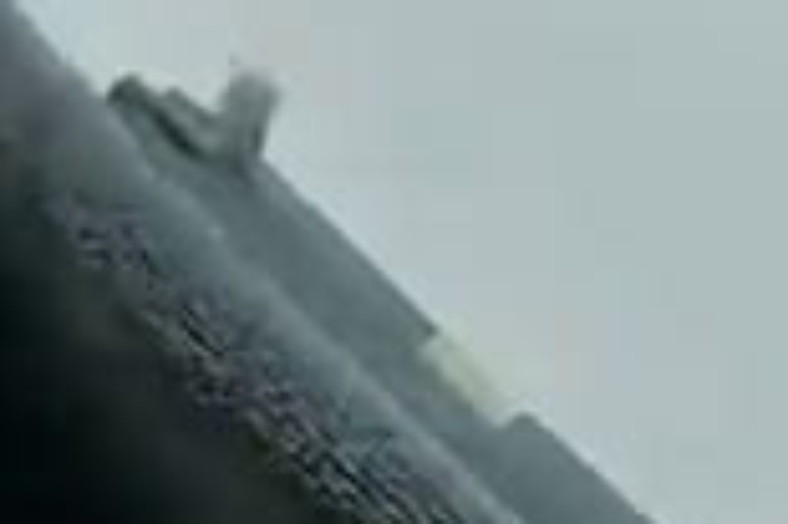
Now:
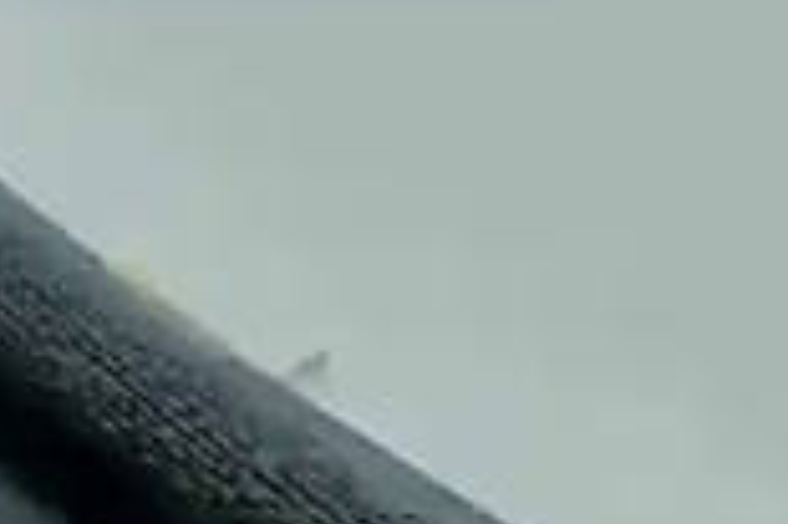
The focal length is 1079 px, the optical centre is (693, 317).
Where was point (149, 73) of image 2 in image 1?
[466, 193]
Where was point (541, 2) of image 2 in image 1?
[753, 195]
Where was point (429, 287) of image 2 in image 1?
[655, 396]
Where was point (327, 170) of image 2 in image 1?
[593, 299]
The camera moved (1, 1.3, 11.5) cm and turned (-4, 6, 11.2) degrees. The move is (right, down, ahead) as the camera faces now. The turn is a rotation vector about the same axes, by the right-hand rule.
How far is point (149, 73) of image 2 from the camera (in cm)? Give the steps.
In image 1: (466, 193)
Lens distortion: too large to triangulate
Depth ≈ 24.3 cm
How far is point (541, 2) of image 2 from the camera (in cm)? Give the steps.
In image 1: (753, 195)
Lens distortion: too large to triangulate
Depth ≈ 28.2 cm
